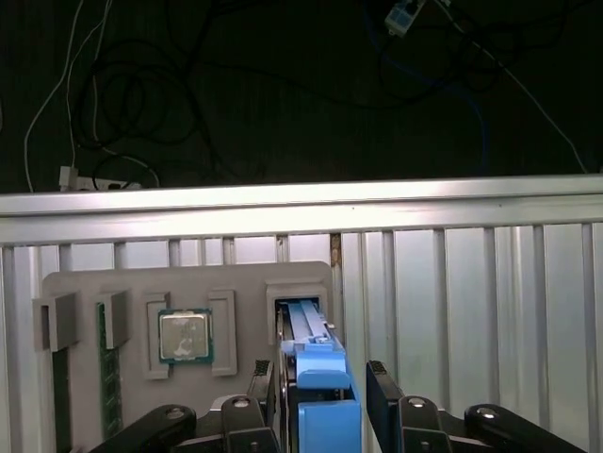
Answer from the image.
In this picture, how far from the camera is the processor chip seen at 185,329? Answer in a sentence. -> In camera coordinates, the processor chip seen at 185,329 has a depth of 25.4 cm.
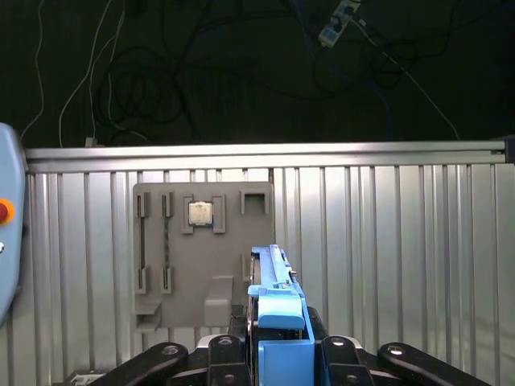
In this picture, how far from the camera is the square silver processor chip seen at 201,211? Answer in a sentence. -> In camera coordinates, the square silver processor chip seen at 201,211 has a depth of 46.6 cm.
